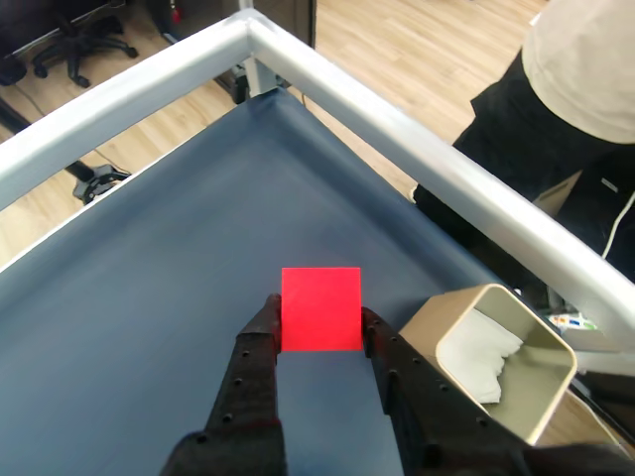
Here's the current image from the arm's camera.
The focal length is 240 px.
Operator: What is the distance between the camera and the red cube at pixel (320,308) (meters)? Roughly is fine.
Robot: 0.12 meters
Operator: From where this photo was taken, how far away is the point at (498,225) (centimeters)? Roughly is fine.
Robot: 19 centimeters
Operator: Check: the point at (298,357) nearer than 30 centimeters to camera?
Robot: yes
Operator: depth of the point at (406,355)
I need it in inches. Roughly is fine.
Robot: 3 inches
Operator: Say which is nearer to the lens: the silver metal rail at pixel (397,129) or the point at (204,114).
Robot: the silver metal rail at pixel (397,129)
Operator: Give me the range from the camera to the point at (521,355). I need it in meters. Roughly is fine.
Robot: 0.20 meters
